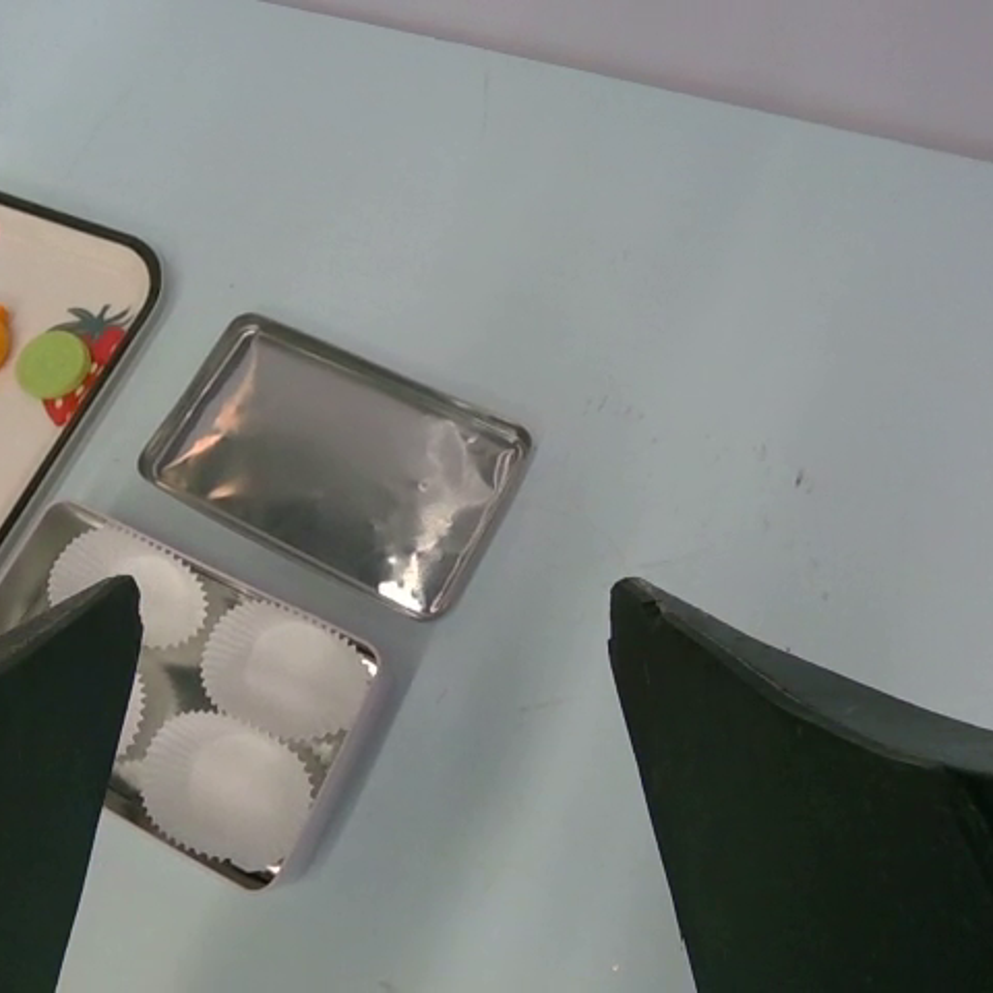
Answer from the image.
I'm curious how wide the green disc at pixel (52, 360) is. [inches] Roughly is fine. 2in
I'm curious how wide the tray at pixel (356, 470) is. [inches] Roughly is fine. 5in
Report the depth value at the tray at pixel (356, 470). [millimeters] 441mm
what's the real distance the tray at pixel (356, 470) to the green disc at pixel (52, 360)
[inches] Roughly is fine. 8in
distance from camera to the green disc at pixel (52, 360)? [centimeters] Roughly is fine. 48cm
